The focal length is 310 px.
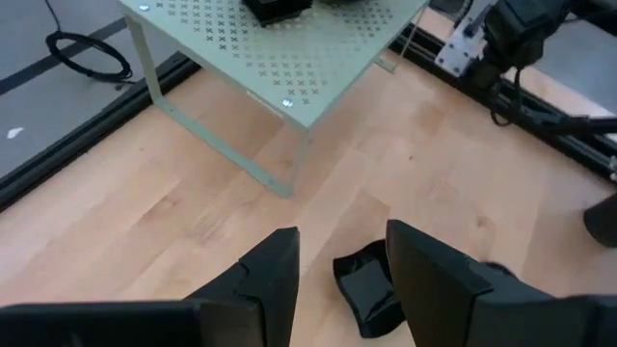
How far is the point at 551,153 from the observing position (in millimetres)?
521

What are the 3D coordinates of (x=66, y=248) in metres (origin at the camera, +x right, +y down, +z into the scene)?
(-0.258, 0.075, 0.326)

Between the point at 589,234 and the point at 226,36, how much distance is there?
0.562m

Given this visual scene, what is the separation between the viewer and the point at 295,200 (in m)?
0.399

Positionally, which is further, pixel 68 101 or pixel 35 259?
pixel 68 101

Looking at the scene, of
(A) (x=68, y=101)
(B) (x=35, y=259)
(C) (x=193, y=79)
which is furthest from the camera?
(A) (x=68, y=101)

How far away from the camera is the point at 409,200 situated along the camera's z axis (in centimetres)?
42.9

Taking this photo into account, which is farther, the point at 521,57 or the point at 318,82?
the point at 521,57

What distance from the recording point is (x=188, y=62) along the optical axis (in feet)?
1.481

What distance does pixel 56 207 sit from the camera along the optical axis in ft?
1.125

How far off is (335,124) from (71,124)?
131.9 cm

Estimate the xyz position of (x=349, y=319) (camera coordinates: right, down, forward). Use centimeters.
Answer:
(4.3, 15.8, 34.4)

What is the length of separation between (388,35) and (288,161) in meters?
0.196

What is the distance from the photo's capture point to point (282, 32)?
315mm

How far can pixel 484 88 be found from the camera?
1.759 feet

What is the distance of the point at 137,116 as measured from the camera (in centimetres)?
41.4

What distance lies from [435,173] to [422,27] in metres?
0.325

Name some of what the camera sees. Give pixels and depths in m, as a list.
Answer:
- wavy-edged plate (371, 288): 0.351 m
